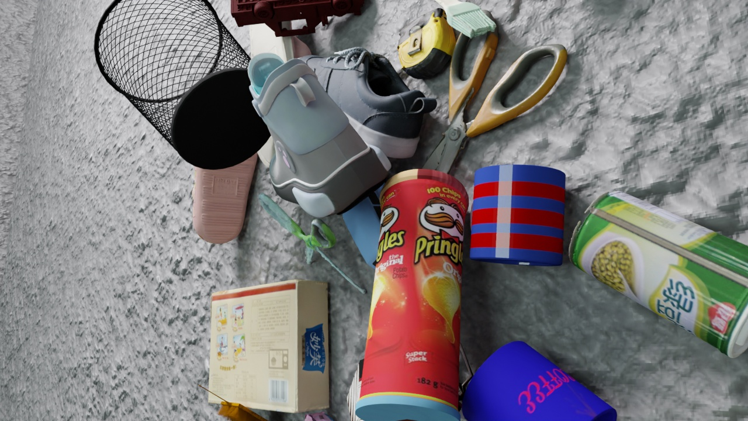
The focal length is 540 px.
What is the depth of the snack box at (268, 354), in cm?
70.5
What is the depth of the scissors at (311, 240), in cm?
62.8
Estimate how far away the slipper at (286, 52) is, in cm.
76.8
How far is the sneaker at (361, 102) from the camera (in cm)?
61.8
